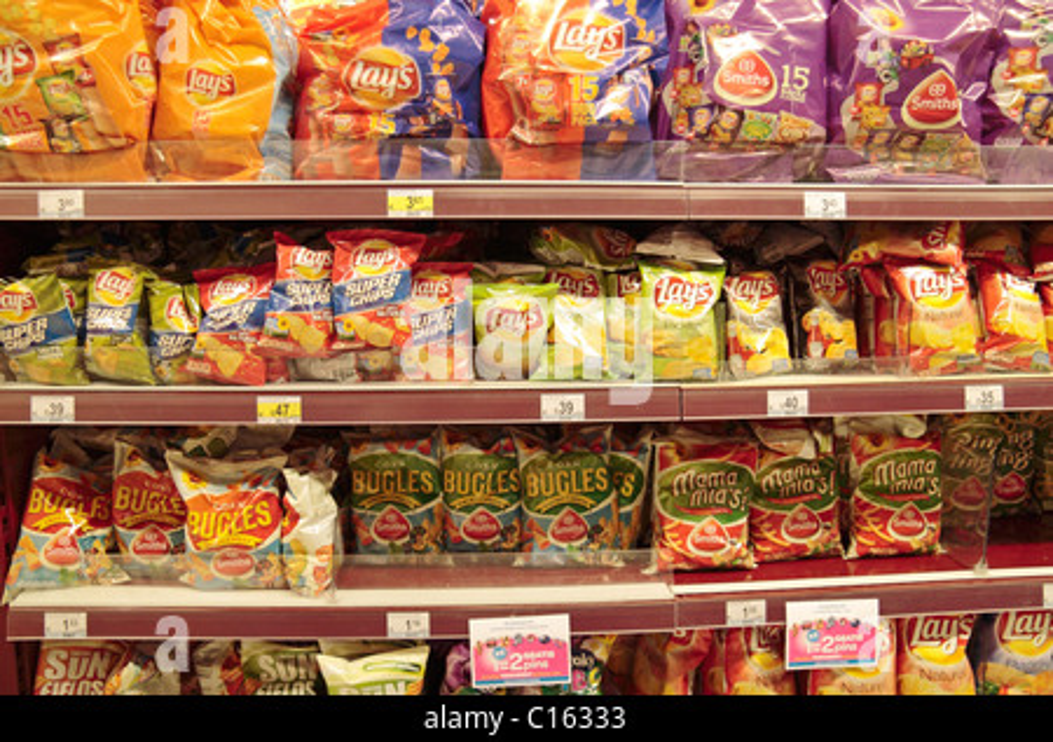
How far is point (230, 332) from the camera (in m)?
1.610
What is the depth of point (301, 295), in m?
1.617
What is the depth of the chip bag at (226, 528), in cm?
167.3
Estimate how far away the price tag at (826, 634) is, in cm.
170.1
